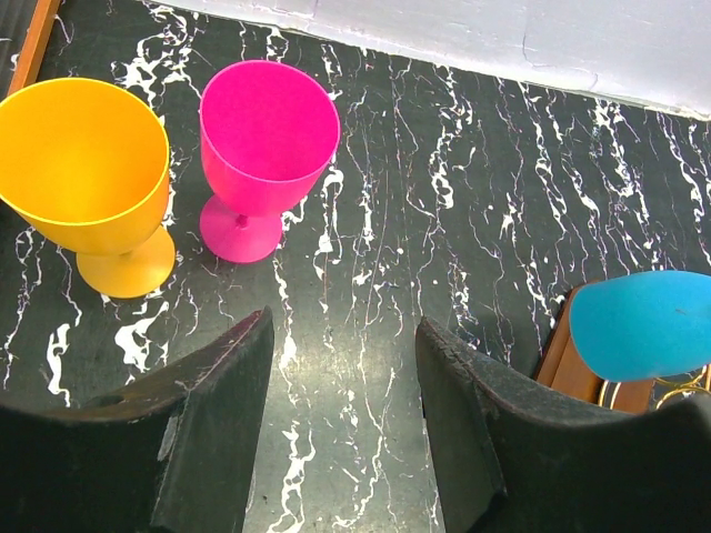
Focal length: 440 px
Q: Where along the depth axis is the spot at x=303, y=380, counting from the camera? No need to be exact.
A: 38 cm
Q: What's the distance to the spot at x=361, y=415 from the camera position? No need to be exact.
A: 39 cm
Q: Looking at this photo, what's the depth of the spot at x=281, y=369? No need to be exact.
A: 38 cm
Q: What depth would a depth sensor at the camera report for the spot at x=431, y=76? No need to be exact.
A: 54 cm
